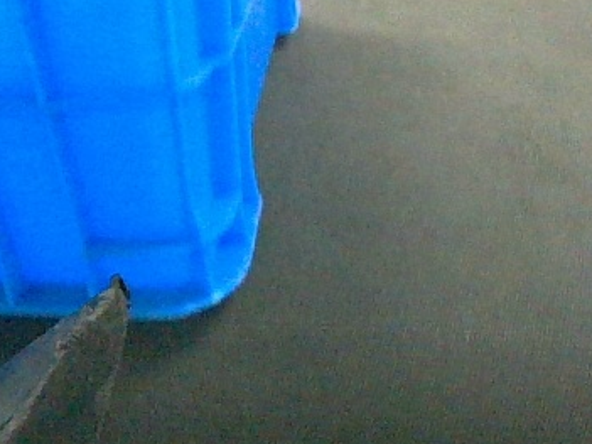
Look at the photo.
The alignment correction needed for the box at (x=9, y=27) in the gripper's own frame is 9.5 cm to the left and 1.1 cm up.
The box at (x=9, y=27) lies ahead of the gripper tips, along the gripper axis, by 9.6 cm.
